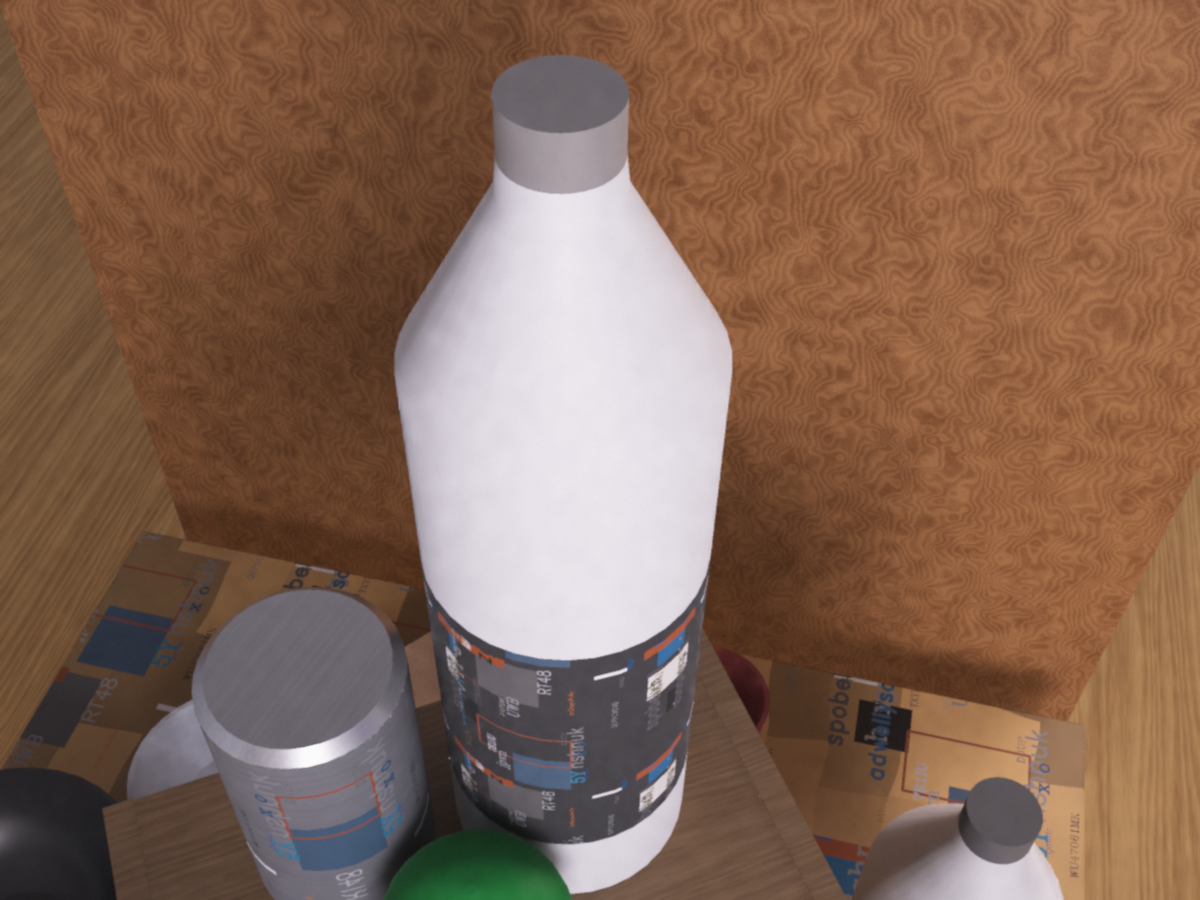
Query: Depth comparison between the bottle at pixel (565, 483) and the can at pixel (317, 742): which is farther?
Result: The can.
Query: How far away from the viewer does the surface at (477, 365) sit? I need it in centimeters.
Result: Approx. 32.0 cm.
Query: Which one is closer to the lens, the surface at (286, 576) or the surface at (575, 370), in this image?
Result: The surface at (575, 370).
Query: Is the surface at (214, 792) more in the foreground than the surface at (172, 735)? (Y/N)
Result: Y.
Query: Depth order question: does the surface at (1104, 699) come after the surface at (1039, 590) going away from the camera? (Y/N)
Result: Y.
